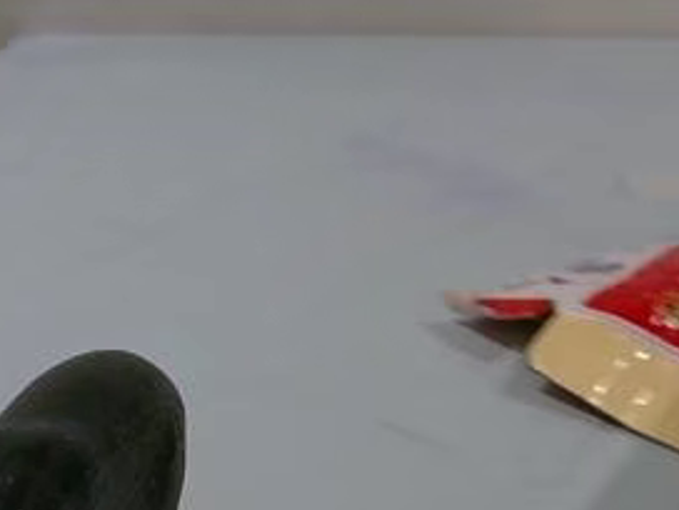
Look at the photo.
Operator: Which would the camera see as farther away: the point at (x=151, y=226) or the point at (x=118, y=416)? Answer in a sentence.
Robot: In terms of distance to the camera, between the point at (x=151, y=226) and the point at (x=118, y=416) the larger belongs to the point at (x=151, y=226).
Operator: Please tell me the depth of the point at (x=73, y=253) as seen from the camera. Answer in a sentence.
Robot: The point at (x=73, y=253) has a depth from the camera of 0.419 m.
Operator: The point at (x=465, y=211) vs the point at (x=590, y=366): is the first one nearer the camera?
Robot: No
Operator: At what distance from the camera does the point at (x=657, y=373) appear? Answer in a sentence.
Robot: The point at (x=657, y=373) has a depth from the camera of 0.313 m.
